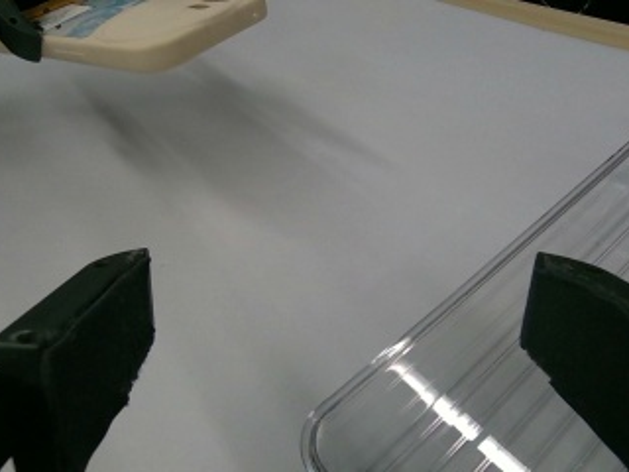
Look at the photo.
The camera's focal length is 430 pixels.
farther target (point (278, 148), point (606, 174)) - Point (278, 148).
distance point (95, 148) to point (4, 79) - 208 millimetres.
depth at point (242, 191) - 263 millimetres.
